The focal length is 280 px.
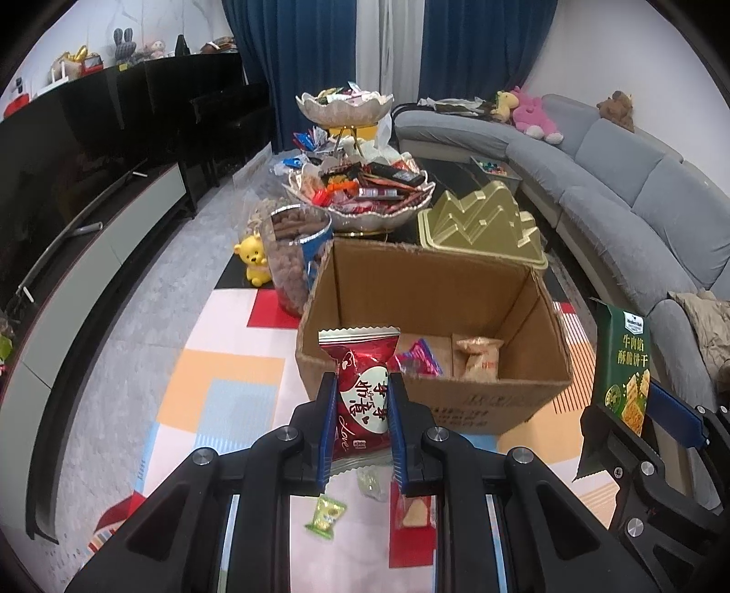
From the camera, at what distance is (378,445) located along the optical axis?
0.107 metres

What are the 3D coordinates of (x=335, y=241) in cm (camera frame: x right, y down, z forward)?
(-2.8, -7.2, 28.9)

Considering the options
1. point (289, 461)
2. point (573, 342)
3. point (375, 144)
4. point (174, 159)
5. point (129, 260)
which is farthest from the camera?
point (174, 159)

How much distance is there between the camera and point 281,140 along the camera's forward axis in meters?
2.158

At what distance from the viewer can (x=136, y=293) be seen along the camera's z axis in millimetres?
1036

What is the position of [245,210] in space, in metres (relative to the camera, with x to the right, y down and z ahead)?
(-0.208, -0.176, 0.447)

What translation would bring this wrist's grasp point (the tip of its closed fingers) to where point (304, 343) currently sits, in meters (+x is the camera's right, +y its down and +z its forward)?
(-0.044, -0.009, 0.080)

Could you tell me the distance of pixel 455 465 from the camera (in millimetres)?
64

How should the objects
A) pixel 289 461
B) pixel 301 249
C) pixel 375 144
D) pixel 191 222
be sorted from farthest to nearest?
1. pixel 191 222
2. pixel 375 144
3. pixel 301 249
4. pixel 289 461

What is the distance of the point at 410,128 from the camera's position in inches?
59.49

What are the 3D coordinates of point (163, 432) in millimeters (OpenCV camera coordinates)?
(-271, 167, 285)

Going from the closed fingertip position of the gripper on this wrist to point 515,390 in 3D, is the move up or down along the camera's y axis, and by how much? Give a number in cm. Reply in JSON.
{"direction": "down", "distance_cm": 2.8}

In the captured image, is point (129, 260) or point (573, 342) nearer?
point (573, 342)

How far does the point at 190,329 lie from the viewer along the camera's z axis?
911 millimetres

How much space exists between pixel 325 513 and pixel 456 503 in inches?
9.92

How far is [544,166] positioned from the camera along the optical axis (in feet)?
3.610

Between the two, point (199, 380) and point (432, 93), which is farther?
point (432, 93)

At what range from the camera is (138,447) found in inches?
23.43

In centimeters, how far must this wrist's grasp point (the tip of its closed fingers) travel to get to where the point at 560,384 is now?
16.9

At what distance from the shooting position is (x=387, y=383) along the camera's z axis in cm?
10.9

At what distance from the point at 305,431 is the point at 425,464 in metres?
0.039

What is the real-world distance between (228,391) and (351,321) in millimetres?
196

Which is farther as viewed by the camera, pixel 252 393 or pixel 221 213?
pixel 221 213

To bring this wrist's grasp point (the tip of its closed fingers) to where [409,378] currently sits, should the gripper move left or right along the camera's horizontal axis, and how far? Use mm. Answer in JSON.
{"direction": "right", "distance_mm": 34}

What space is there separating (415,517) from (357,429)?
0.218m

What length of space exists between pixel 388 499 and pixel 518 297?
10.96 inches

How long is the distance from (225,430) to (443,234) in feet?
1.270
